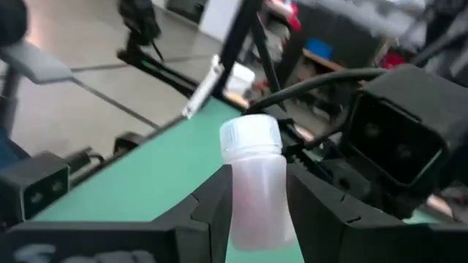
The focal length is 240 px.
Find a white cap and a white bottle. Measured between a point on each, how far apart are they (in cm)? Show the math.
White cap: pixel (251, 131), depth ≈ 11.2 cm
White bottle: pixel (262, 229), depth ≈ 10.5 cm
Gap across the image ≈ 4.4 cm
Depth gap = 11.2 − 10.5 = 0.7 cm
Straight-line distance = √(gap across the image² + depth gap²) = √(4.4² + 0.7²) = 4.5 cm
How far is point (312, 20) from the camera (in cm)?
370.1
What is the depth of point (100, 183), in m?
0.261
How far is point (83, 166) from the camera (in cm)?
25.1
